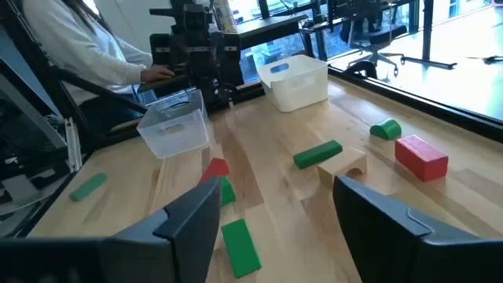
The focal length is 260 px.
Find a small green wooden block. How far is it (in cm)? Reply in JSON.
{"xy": [387, 130], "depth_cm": 40.5}
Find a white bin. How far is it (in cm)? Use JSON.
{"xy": [294, 77], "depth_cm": 56.4}
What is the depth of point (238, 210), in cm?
35.8
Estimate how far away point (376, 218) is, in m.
0.075
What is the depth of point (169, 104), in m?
0.698
